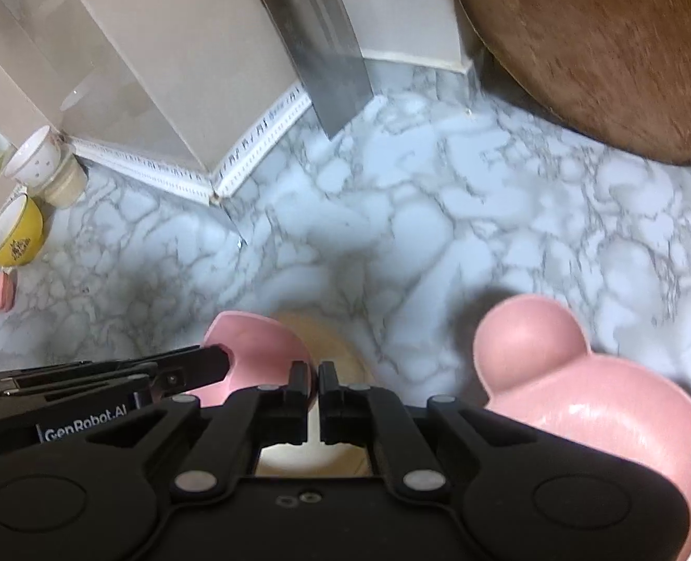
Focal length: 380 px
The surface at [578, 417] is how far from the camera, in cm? About 20.8 centimeters.
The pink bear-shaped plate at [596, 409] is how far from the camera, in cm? About 20.4 centimeters.
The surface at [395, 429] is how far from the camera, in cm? About 7.7 centimeters.
